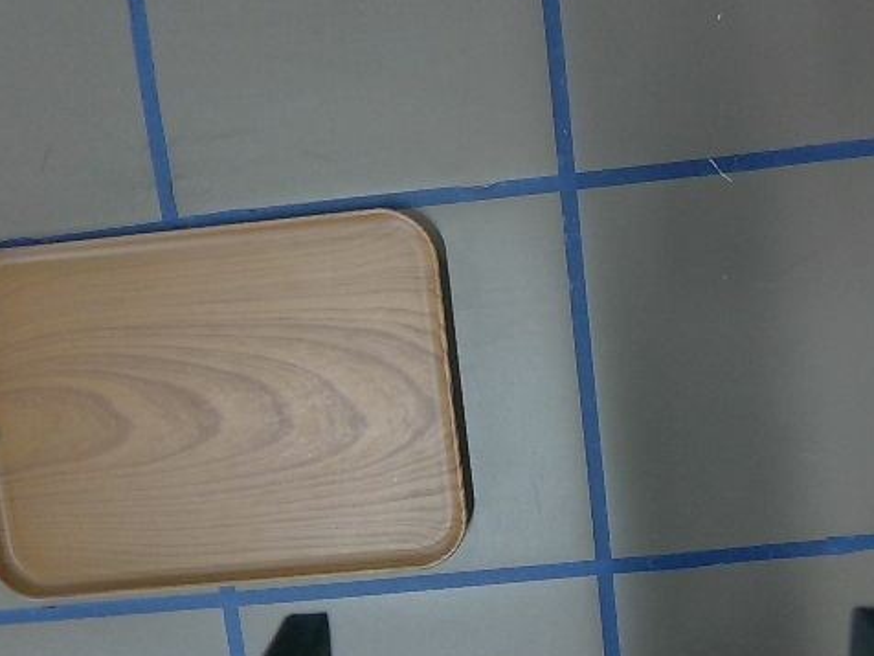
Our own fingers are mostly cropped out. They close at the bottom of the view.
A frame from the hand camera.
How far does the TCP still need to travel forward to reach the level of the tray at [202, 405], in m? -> ~0.369 m
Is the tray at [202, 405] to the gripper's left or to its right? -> left
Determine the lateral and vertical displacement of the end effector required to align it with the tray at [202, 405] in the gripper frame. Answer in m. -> 0.213 m left / 0.034 m down
